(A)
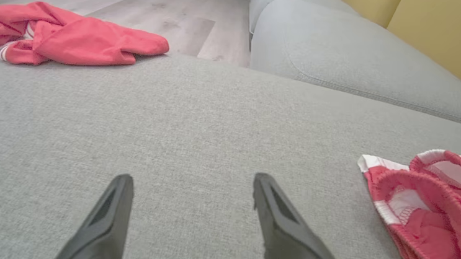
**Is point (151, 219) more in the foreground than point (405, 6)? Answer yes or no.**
Yes

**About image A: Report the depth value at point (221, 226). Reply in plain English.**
The range from the camera to point (221, 226) is 202 millimetres.

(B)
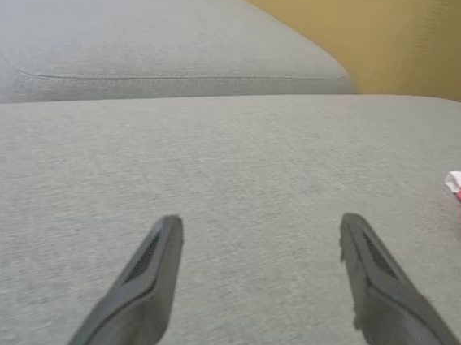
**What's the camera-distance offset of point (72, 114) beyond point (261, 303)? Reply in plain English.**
The depth of point (72, 114) minus the depth of point (261, 303) comes out to 139 millimetres.

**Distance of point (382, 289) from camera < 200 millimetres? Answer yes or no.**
Yes

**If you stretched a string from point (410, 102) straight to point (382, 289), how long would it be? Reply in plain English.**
Point (410, 102) and point (382, 289) sit about 476 millimetres from each other.

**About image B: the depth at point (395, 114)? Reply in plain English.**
Point (395, 114) sits 426 millimetres from the camera.

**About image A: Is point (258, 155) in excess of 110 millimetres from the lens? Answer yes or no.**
Yes

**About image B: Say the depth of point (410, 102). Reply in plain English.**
Point (410, 102) has a depth from the camera of 492 millimetres.

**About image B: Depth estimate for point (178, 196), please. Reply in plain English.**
The scene depth at point (178, 196) is 226 millimetres.

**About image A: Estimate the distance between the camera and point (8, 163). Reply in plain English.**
Point (8, 163) sits 198 millimetres from the camera.

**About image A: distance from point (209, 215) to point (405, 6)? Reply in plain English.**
From point (209, 215) to point (405, 6) it is 1657 millimetres.

